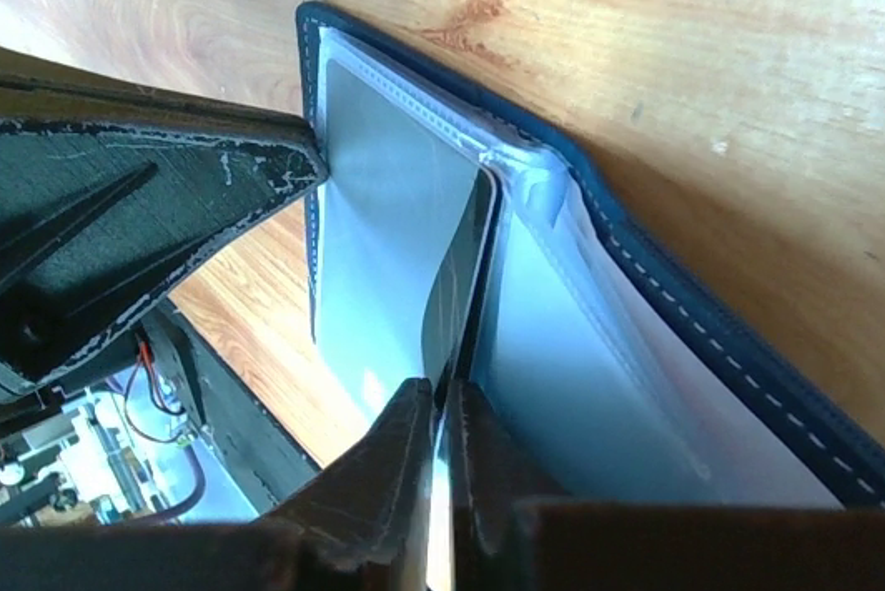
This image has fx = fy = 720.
Prompt: How much left-right adjustment before the fingers are lined up with the dark credit card near 468,288 (centimetres)?
Response: Right 1.2 centimeters.

